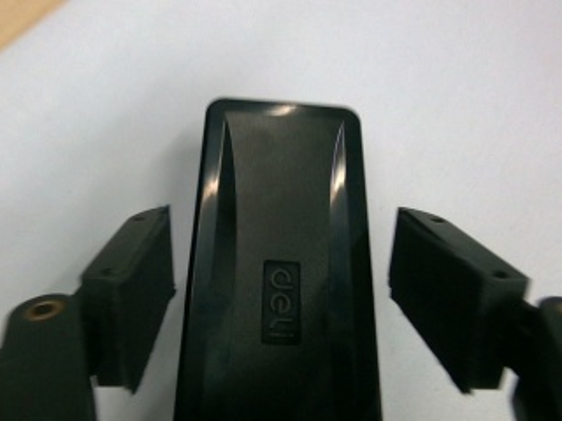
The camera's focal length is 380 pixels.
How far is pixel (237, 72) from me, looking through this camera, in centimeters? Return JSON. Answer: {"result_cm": 15.9}
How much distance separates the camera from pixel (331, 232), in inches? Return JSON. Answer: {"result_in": 4.2}
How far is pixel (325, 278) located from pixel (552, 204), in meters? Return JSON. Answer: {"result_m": 0.110}
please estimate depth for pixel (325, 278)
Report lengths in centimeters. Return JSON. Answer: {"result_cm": 10.2}
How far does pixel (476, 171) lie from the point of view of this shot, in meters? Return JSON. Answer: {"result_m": 0.158}
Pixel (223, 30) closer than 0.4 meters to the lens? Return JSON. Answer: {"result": true}
